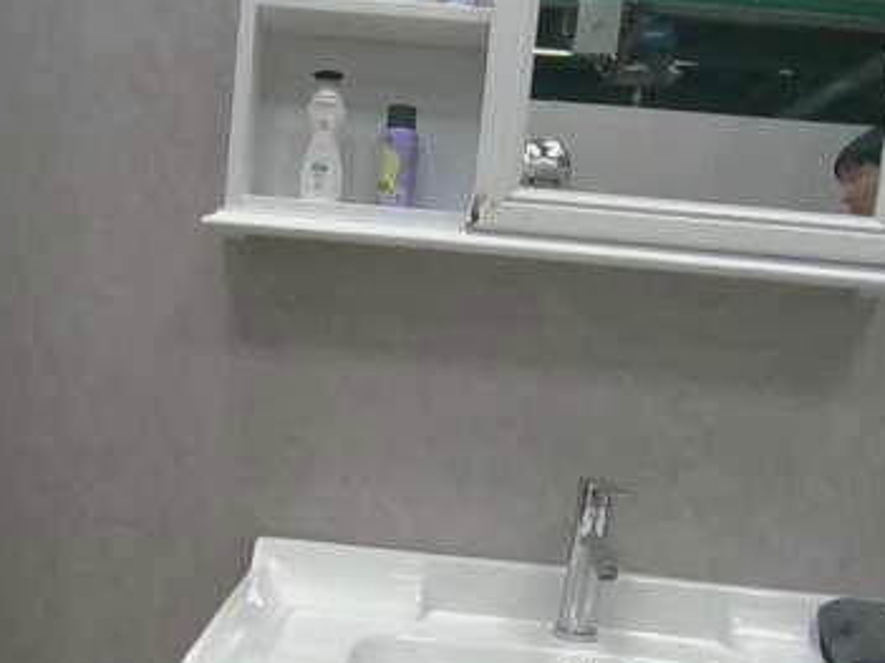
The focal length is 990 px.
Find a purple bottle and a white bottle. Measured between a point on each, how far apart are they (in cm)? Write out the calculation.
Purple bottle: pixel (399, 142), depth ≈ 109.9 cm
White bottle: pixel (326, 109), depth ≈ 107.9 cm
Difference in the image plane ≈ 8.7 cm
Depth difference = 109.9 − 107.9 = 2.0 cm
Straight-line distance = √(difference in the image plane² + depth difference²) = √(8.7² + 2.0²) = 8.9 cm
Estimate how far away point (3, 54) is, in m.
1.177
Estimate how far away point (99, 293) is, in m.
1.207
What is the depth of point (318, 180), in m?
1.093
